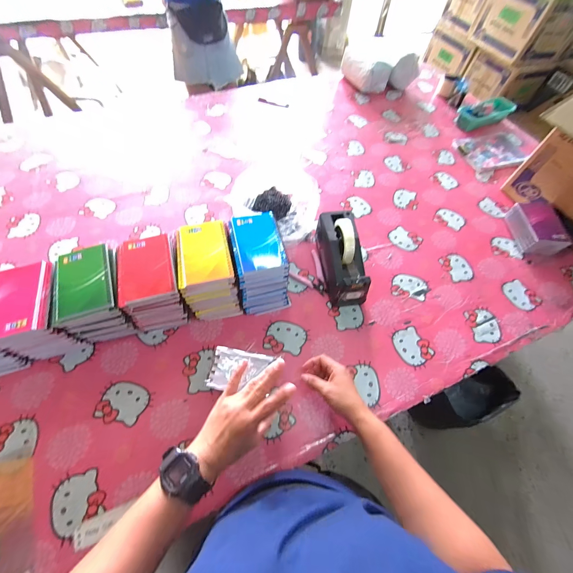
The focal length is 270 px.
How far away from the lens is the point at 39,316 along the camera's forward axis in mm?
430

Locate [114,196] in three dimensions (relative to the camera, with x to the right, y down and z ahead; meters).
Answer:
(-0.474, -0.248, 0.739)

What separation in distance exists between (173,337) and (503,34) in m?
2.42

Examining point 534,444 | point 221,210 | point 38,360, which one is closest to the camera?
point 38,360

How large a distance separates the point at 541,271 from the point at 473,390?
664 millimetres

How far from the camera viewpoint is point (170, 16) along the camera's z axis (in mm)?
1301

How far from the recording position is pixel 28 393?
48.5 cm

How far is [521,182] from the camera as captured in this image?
2.503 feet

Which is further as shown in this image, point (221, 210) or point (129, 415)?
point (221, 210)

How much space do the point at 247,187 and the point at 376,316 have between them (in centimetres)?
44.2

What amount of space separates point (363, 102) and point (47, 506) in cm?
140.4

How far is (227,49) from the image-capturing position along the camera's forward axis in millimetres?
1447

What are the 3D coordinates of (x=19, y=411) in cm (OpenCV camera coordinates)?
(-46.8, 22.0, 47.0)

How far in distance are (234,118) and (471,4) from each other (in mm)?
1958

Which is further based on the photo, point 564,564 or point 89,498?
point 564,564

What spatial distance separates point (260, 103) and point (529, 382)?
1844 millimetres

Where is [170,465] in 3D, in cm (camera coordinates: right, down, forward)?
(-13.5, 20.8, 31.1)

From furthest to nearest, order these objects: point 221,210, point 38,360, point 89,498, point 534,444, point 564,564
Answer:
point 534,444 → point 564,564 → point 221,210 → point 38,360 → point 89,498

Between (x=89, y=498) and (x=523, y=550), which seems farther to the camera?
(x=523, y=550)

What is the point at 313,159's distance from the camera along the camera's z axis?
2.784 ft

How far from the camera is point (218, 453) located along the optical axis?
1.064 ft

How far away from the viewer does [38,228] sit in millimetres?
667

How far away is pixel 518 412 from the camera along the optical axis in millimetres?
1303
